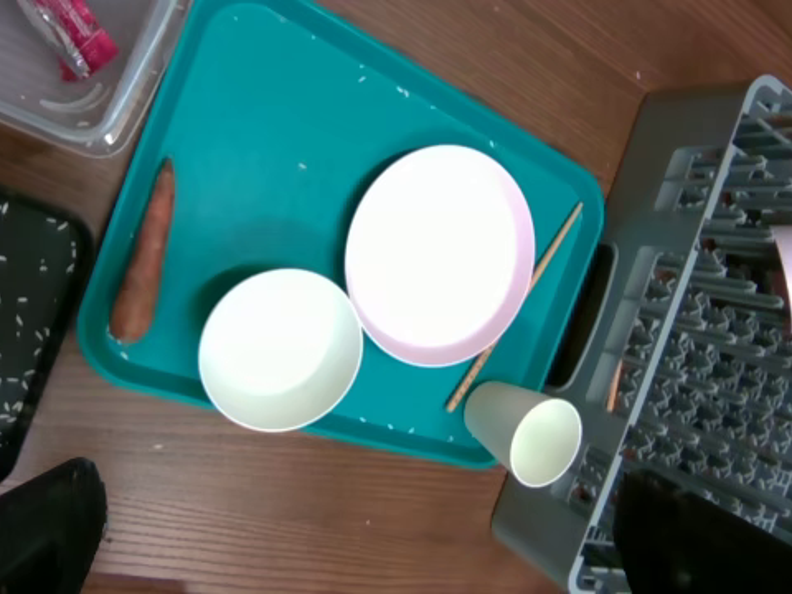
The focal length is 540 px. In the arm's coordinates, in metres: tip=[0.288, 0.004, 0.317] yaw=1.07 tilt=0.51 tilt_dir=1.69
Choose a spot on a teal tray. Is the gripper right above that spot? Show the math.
Teal tray: pixel (296, 106)
Where the gripper would land: (174, 274)
Offset right in the picture ~ 0.091 m
Offset up in the picture ~ 0.123 m
Picture right, in the arm's axes = (cos(yaw), sin(yaw)) = (cos(1.07), sin(1.07)) = (0.480, 0.877)
Picture up, in the arm's axes = (-sin(yaw), cos(yaw)) = (-0.877, 0.480)
Move = offset right * picture right + offset up * picture up = 0.091 * (0.480, 0.877) + 0.123 * (-0.877, 0.480) = (-0.064, 0.139) m
Target = tip + move = (0.288, 0.004) + (-0.064, 0.139) = (0.224, 0.143) m
Length of the move = sqrt((-0.064)**2 + 0.139**2) = 0.153 m
Lined up (within 0.02 m)? 0.153 >= 0.02, so no
